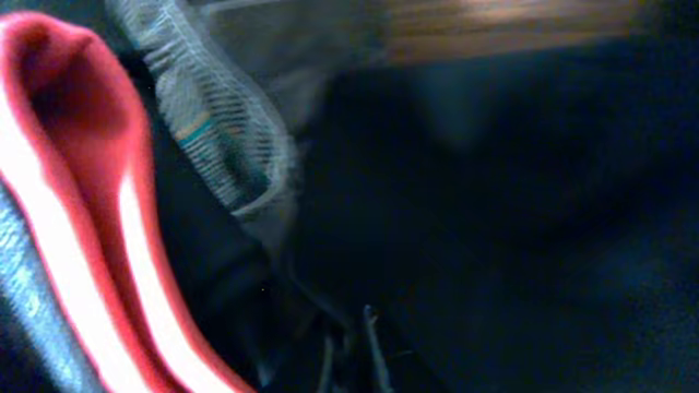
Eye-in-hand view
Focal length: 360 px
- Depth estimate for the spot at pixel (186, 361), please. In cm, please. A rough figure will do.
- about 7 cm
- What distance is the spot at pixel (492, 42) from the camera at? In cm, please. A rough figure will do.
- about 10 cm
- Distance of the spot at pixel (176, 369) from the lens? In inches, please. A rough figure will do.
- about 3 in
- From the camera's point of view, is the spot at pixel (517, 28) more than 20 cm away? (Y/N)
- N
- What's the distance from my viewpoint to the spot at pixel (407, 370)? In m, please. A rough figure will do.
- about 0.06 m
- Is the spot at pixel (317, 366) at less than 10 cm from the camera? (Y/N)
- Y
